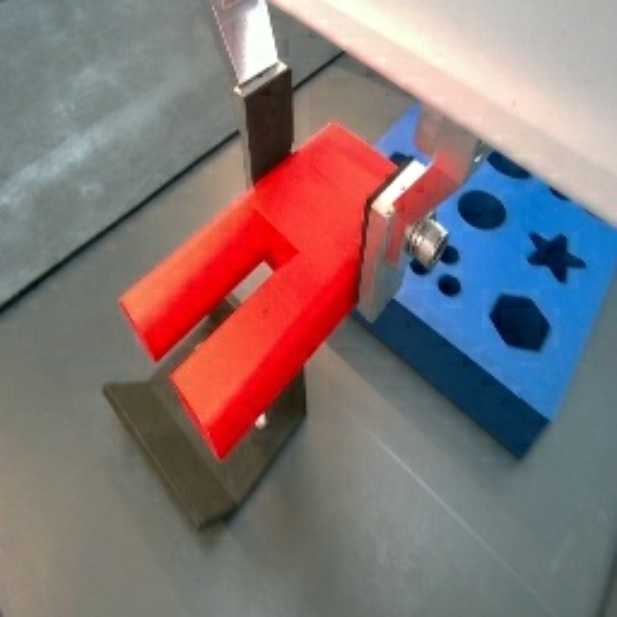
Of the two, the spot at pixel (66, 222) and the spot at pixel (126, 582), the farther is the spot at pixel (66, 222).
Looking through the camera, the spot at pixel (408, 512) is about 27 centimeters away.
distance from the spot at pixel (126, 582) to the spot at pixel (18, 550) is roughly 9 centimeters
As for the spot at pixel (362, 78) and the spot at pixel (18, 550), the farther away is the spot at pixel (362, 78).
The estimated depth of the spot at pixel (160, 572) from the camera is 26 centimeters.
The spot at pixel (341, 377) sits 33 centimeters from the camera.
